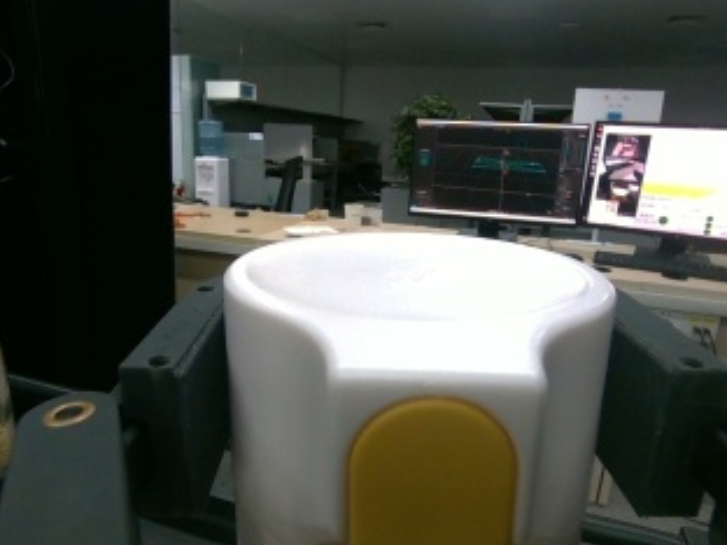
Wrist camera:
**Question:** For this image, is the white-lidded jar located at (422, 343) less than 0.09 m away from the camera?
**Answer:** Yes

**Question:** Tell me how far into the scene pixel (241, 215) sits, measured from the camera. Measure in m. Round it.
**Answer:** In this image, the depth of pixel (241, 215) is roughly 2.0 m.

**Question:** What is the direct line distance between the white-lidded jar located at (422, 343) and pixel (346, 143) in m? Round it.
**Answer:** The distance separating the white-lidded jar located at (422, 343) and pixel (346, 143) is roughly 5.6 m.

**Question:** depth of pixel (725, 352)
Measure in m. Round it.
**Answer:** The distance from the camera to pixel (725, 352) is 1.3 m.

**Question:** Which lies at a shorter distance from the camera: pixel (702, 299) or pixel (346, 143)?
**Answer:** In this photo, of pixel (702, 299) and pixel (346, 143), the one closer to the camera is pixel (702, 299).

**Question:** Looking at this photo, what's the depth of pixel (597, 227) in m? Round it.
**Answer:** Looking through the camera, pixel (597, 227) is about 1.7 m away.

**Question:** Give me the range from the camera to pixel (362, 108). Measure in m. Round it.
**Answer:** Pixel (362, 108) has a depth from the camera of 5.4 m.

